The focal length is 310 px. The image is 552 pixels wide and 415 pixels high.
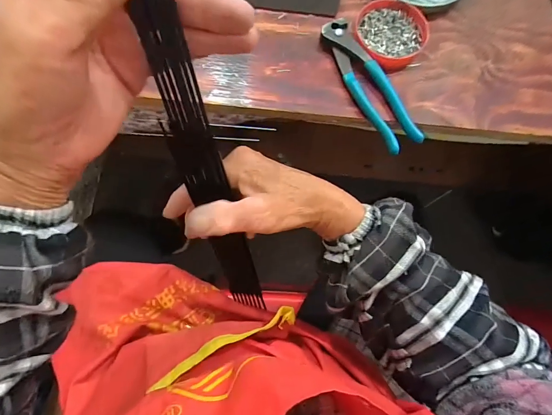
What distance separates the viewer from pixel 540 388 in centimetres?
20.5

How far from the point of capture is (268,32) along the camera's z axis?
36.2cm

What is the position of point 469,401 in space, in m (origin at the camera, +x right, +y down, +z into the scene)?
(0.141, 0.140, 0.226)

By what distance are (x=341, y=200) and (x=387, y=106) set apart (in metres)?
0.146

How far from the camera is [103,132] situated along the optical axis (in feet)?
0.585

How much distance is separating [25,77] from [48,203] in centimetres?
7.8

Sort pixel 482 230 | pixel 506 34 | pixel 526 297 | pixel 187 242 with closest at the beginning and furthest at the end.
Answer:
pixel 506 34
pixel 187 242
pixel 526 297
pixel 482 230

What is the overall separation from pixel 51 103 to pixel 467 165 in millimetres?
1213

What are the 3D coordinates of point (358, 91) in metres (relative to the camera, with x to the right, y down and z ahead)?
(0.088, -0.123, 0.332)

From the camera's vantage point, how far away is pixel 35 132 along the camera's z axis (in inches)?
5.40

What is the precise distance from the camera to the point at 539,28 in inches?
15.24

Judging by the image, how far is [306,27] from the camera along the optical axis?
368 millimetres

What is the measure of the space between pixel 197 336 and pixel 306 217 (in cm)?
20.7

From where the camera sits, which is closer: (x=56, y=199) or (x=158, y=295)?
(x=56, y=199)

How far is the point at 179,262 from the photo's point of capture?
617mm

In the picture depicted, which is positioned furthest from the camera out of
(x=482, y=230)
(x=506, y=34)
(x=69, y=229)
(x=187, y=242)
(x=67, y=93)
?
(x=482, y=230)

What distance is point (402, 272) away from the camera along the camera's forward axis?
0.243 meters

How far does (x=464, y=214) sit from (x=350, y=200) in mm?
1111

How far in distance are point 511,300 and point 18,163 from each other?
1373 millimetres

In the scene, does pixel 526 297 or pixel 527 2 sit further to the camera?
pixel 526 297

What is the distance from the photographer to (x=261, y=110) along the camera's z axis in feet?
1.130

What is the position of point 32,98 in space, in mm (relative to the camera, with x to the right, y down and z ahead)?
(-97, -44, 125)

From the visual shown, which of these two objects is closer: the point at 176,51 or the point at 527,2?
the point at 176,51
